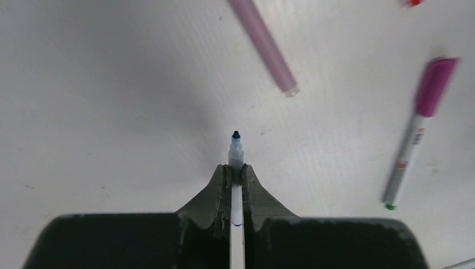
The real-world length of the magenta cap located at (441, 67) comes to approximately forty millimetres.
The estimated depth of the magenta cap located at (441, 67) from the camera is one hundred sixty-one millimetres.
